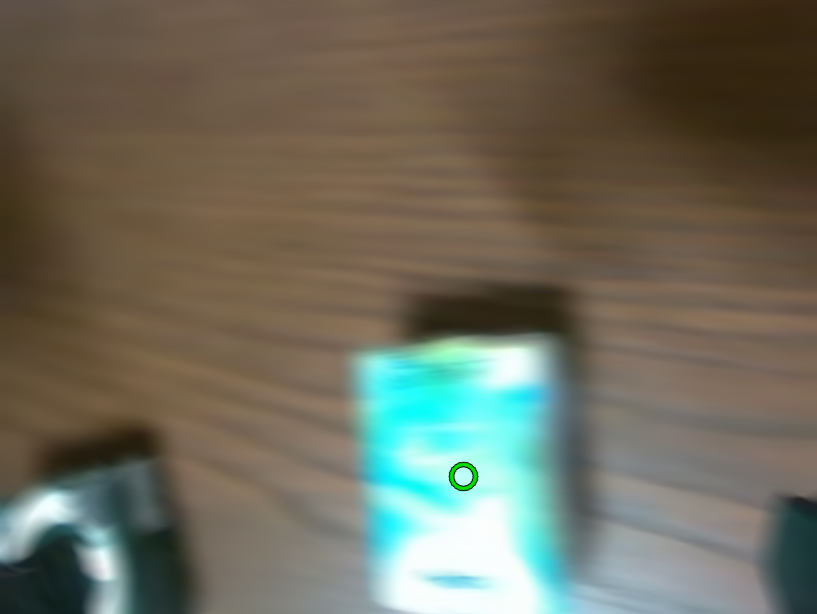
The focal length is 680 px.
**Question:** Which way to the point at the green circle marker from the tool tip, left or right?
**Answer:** Right

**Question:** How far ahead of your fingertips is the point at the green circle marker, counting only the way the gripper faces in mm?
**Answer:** 68 millimeters

